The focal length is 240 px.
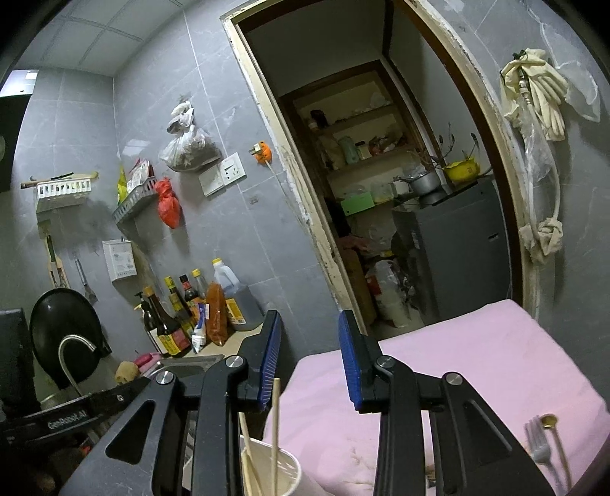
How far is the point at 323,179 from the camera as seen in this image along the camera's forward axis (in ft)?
5.987

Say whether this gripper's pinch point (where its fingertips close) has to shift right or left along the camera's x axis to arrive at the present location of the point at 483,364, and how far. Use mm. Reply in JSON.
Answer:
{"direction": "right", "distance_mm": 256}

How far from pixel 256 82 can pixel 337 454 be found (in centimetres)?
93.9

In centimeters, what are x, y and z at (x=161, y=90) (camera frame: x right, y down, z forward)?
(-62.5, -72.2, 66.9)

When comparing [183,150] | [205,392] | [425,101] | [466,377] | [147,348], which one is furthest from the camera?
[425,101]

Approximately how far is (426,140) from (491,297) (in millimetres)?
1252

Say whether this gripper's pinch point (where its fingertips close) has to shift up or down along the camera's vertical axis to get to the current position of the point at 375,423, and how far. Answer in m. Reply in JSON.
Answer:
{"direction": "down", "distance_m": 0.180}

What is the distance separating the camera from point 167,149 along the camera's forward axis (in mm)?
628

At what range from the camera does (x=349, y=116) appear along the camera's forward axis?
1722mm

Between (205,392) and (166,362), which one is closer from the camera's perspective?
(205,392)

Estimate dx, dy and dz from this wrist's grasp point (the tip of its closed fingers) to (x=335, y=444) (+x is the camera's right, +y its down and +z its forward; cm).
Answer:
(3.6, 20.2, 9.9)

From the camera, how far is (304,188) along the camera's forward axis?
0.681m

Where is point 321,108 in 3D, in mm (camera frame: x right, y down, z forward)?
(131, -1319, 1767)

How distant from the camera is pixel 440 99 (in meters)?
0.986

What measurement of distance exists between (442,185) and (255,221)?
42.02 inches

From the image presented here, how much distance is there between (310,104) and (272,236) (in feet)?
5.511

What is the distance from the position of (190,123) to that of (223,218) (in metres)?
0.357

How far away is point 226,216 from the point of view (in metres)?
0.741

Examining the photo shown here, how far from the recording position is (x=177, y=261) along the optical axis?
2.759 feet

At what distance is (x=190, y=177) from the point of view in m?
0.736

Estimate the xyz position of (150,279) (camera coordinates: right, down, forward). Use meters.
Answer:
(-0.683, 0.097, 0.861)

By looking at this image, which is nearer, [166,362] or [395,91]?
[166,362]

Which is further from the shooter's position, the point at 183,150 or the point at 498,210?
the point at 498,210

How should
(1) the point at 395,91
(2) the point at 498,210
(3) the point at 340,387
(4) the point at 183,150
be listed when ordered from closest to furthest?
(3) the point at 340,387, (4) the point at 183,150, (2) the point at 498,210, (1) the point at 395,91

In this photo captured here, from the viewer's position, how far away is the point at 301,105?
1.788m

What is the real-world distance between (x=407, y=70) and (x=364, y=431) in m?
1.908

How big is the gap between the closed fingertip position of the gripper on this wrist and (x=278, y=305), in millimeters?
671
